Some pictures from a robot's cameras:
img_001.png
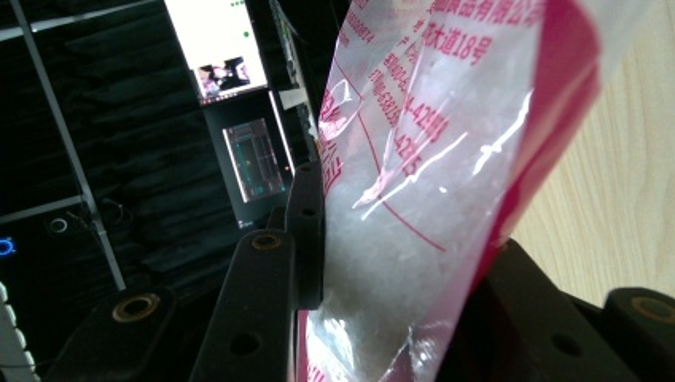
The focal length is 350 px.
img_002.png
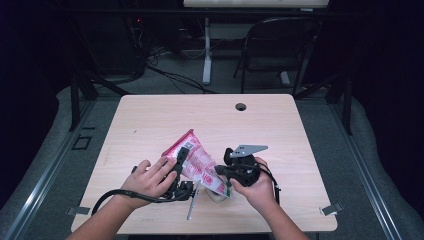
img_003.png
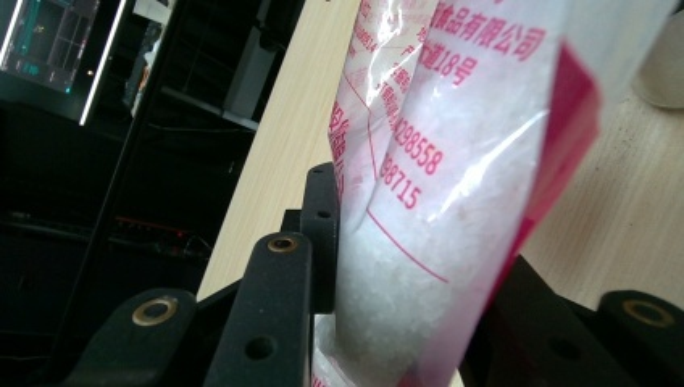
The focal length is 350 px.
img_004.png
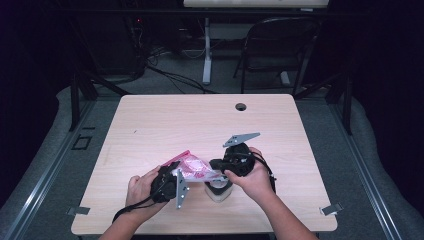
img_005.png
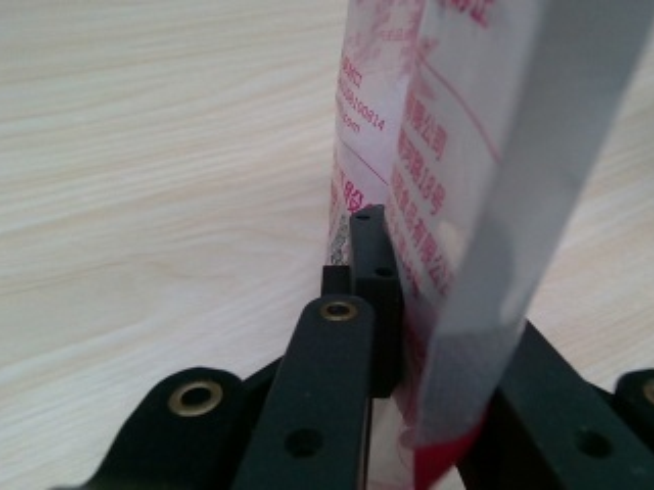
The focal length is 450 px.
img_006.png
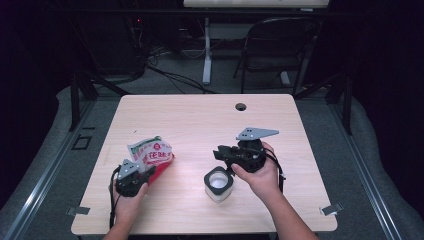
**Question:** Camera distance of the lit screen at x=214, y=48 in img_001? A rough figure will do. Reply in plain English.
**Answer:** The lit screen at x=214, y=48 in img_001 sits about 5 feet away.

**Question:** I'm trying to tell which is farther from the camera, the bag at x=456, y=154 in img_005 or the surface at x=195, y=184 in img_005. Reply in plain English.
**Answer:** That would be the surface at x=195, y=184 in img_005.

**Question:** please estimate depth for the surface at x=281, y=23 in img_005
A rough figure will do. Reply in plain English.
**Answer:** Looks like 1 foot.

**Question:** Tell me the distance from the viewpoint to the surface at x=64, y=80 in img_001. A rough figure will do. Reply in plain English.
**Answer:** Roughly 7 feet.

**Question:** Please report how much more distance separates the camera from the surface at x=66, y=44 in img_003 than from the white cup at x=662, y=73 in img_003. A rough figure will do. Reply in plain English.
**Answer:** It's 4 feet deeper.

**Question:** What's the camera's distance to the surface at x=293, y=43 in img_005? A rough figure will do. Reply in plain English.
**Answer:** Around 1 foot.

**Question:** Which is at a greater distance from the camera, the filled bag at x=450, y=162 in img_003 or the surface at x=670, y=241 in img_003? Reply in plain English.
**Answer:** The surface at x=670, y=241 in img_003 is deeper.

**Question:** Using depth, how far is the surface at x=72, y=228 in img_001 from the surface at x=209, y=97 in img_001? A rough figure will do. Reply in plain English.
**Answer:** roughly 4 feet

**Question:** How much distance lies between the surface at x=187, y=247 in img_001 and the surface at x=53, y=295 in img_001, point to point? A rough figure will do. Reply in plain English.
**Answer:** Approximately 3 feet.

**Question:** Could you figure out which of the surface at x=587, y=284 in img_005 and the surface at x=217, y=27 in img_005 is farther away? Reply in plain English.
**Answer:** Looks like the surface at x=217, y=27 in img_005.

